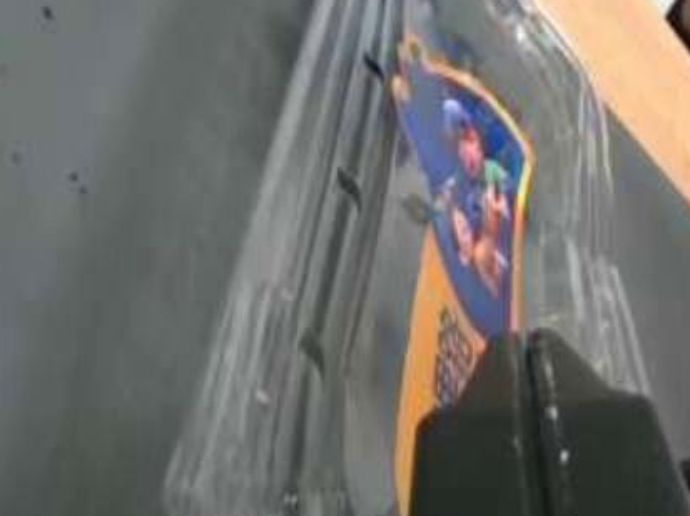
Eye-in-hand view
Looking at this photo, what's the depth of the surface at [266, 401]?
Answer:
It's about 16.8 cm away.
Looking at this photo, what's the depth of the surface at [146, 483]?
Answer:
It's about 13.8 cm away.
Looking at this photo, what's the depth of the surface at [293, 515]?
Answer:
It's about 16.1 cm away.
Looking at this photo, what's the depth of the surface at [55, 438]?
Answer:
It's about 13.1 cm away.
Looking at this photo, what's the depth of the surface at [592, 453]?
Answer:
It's about 11.2 cm away.
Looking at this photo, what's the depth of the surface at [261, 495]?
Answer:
It's about 15.6 cm away.
